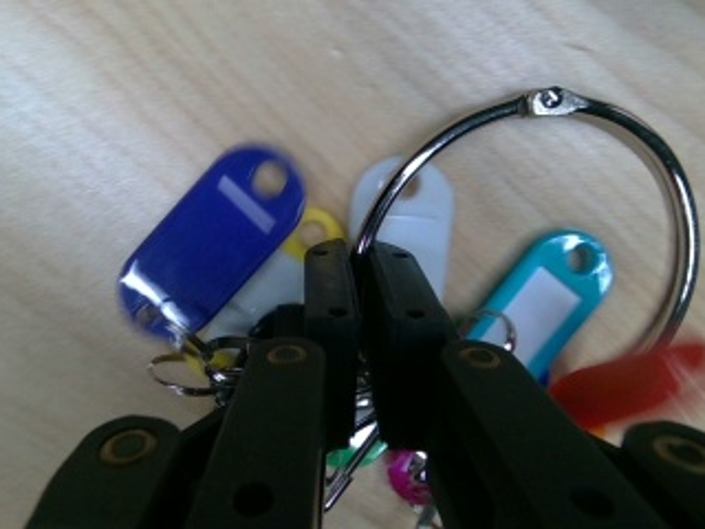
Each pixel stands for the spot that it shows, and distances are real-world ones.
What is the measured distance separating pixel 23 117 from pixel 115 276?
36 mm

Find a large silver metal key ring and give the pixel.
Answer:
[624,144]

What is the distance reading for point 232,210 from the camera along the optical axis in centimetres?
10.1

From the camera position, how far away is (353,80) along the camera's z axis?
0.10m

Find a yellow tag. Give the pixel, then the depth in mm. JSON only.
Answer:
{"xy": [320, 228], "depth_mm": 107}

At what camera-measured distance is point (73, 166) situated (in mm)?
93

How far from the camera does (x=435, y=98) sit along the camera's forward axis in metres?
0.10

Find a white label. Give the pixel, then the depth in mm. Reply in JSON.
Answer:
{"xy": [543, 294], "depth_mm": 121}

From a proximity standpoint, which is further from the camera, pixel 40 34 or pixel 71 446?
pixel 71 446

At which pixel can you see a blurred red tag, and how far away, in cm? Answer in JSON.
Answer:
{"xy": [635, 382], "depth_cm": 12.3}

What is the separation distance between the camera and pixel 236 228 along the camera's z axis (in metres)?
0.10

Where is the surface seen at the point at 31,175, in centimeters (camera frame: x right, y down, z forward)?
(-6.5, -1.8, 9.2)

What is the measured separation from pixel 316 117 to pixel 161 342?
6.2cm

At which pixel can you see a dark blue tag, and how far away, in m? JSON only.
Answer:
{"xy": [214, 247], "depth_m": 0.102}

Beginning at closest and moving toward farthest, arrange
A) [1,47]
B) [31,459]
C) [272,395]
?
[272,395], [1,47], [31,459]

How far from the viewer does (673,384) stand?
0.14m

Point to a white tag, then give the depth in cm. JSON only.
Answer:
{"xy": [417, 214], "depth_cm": 10.9}

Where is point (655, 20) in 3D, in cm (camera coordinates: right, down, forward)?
(6.3, -5.1, 10.5)

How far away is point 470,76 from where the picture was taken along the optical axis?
0.10 m

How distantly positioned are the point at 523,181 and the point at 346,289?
5.5 cm

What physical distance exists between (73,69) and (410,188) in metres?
0.07

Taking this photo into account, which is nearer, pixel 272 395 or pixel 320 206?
pixel 272 395

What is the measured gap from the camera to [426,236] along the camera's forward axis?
11.1cm
